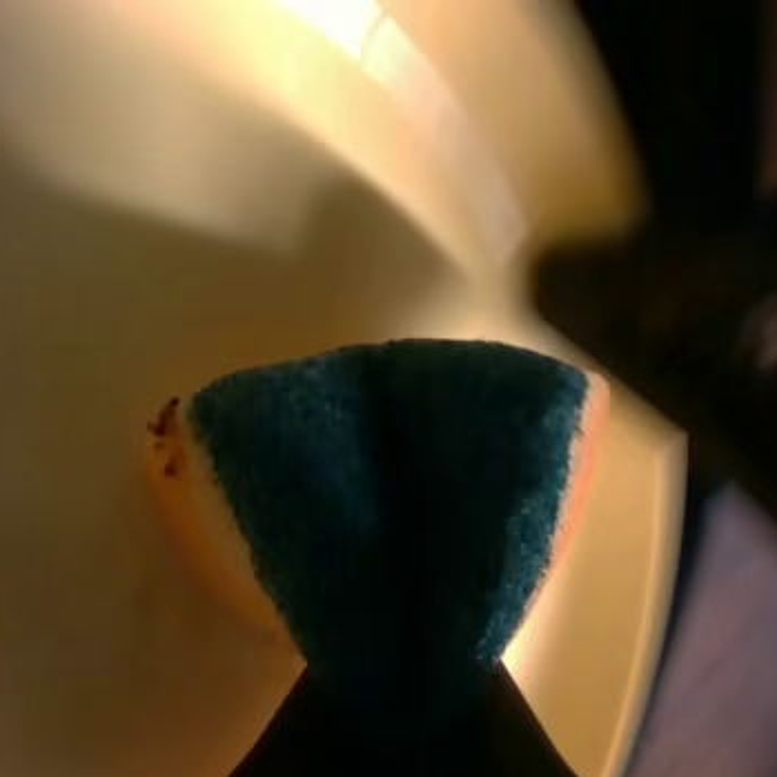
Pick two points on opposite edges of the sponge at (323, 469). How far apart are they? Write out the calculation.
Physical size ≈ 4.5 cm
Edges: (192, 398), (537, 586)
Apparent size = √((537 − 192)² + (586 − 398)²) = 393 px
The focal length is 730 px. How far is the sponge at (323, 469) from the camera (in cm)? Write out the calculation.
Distance from the camera = focal length × physical size / apparent size = 730 × 4.5 / 393 = 8.4 cm
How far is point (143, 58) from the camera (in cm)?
8.9
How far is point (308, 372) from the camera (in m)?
0.085
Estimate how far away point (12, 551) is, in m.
0.086
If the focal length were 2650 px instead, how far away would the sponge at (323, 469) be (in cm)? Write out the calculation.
Distance from the camera = focal length × physical size / apparent size = 2650 × 4.5 / 393 = 30.3 cm
